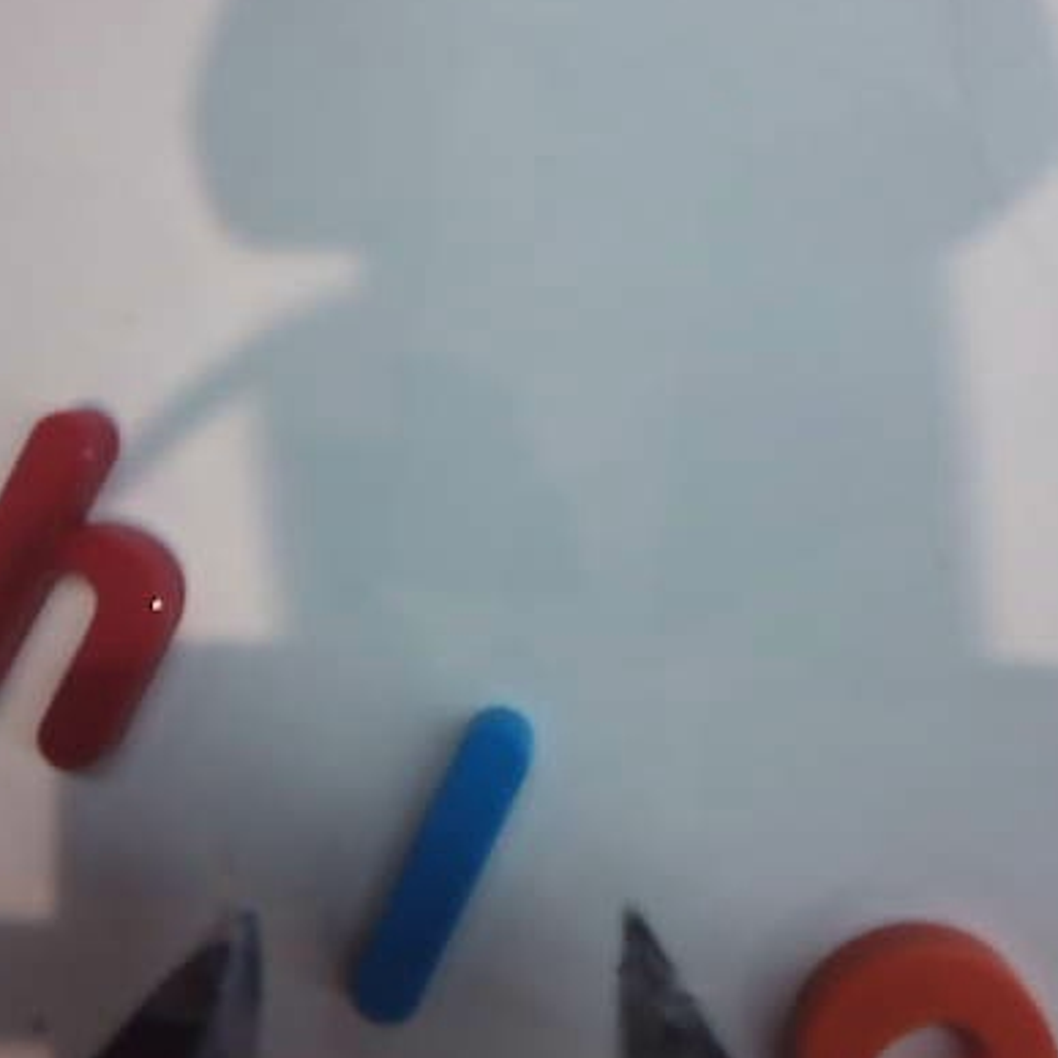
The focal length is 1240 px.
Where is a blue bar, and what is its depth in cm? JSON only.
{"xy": [443, 857], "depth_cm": 12.2}
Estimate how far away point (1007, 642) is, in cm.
12.1
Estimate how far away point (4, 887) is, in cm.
12.9
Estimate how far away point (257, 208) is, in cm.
12.3
